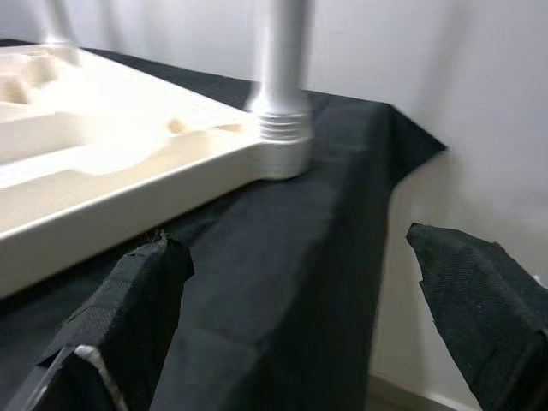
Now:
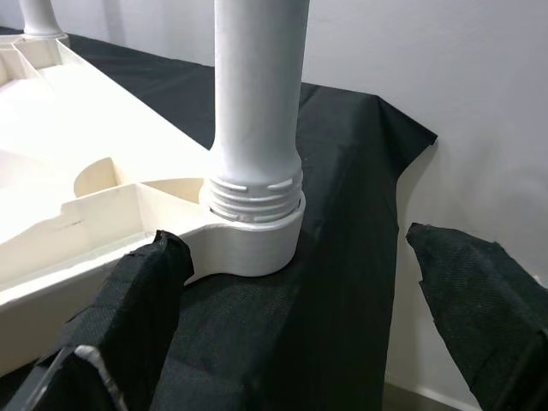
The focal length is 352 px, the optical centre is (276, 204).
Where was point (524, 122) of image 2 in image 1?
[530, 131]
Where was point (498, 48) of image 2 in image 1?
[504, 60]
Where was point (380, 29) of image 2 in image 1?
[391, 41]
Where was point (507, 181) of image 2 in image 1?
[513, 188]
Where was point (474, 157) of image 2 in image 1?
[481, 164]
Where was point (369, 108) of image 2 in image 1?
[379, 115]
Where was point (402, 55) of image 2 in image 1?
[411, 66]
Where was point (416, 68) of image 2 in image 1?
[425, 78]
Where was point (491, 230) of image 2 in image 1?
[497, 236]
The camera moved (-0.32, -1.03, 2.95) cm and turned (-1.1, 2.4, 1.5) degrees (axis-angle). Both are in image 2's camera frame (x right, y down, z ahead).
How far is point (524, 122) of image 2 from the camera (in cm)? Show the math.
In image 1: (530, 131)
Lens distortion: small
Corrected for the turn = (530, 131) rotated by (1.1, -2.4, -1.5) degrees = (507, 120)
Parallax in x = 507 − 524 = -17 px
Pixels from centre = 507 − 276 = 231 px
Depth = (focal length × move right − pixels from centre × move ahead) / parallax = (352 × (-0.32) − 231 × 2.95) / (-17) = (-112.64 − 681.45) / (-17) = -794.09 / (-17) = 46.7 cm
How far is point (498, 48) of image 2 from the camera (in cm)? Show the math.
In image 1: (504, 60)
Lens distortion: small
Corrected for the turn = (504, 60) rotated by (1.1, -2.4, -1.5) degrees = (482, 50)
Parallax in x = 482 − 498 = -16 px
Pixels from centre = 482 − 276 = 206 px
Depth = (focal length × move right − pixels from centre × move ahead) / parallax = (352 × (-0.32) − 206 × 2.95) / (-16) = (-112.64 − 607.7) / (-16) = -720.34 / (-16) = 45.0 cm
